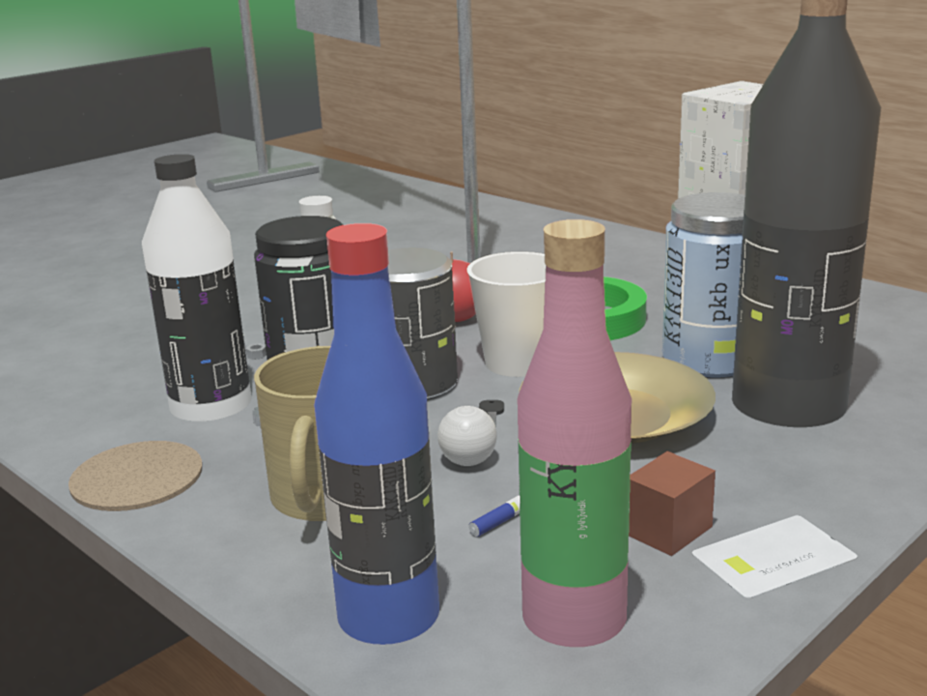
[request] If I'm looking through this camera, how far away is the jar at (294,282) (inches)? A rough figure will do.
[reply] roughly 35 inches
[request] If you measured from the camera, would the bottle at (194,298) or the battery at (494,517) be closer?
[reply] the battery
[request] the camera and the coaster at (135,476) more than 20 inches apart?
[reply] yes
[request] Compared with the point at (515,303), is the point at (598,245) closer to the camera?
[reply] yes
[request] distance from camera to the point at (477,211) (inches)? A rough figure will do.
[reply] roughly 43 inches
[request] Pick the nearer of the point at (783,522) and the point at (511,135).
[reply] the point at (783,522)
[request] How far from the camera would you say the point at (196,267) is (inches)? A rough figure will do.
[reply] roughly 32 inches
